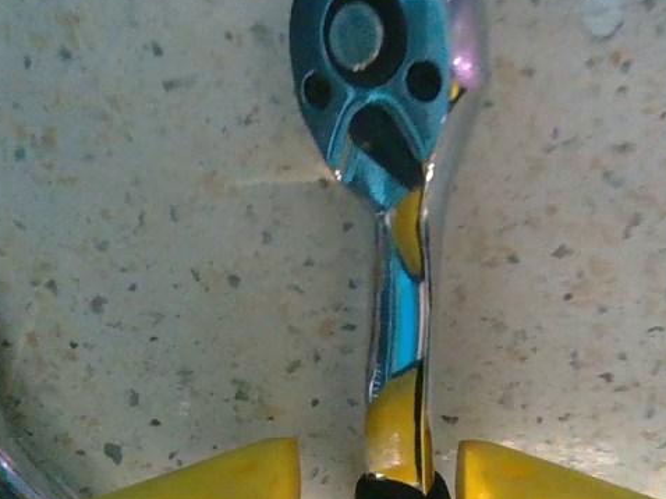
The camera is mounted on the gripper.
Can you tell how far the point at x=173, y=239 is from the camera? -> 3.8 in
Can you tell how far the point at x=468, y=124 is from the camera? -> 3.5 in
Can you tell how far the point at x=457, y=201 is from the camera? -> 3.7 in
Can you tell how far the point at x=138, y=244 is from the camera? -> 3.8 in
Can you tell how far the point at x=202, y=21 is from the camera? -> 3.5 in
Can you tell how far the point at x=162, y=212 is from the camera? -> 3.7 in
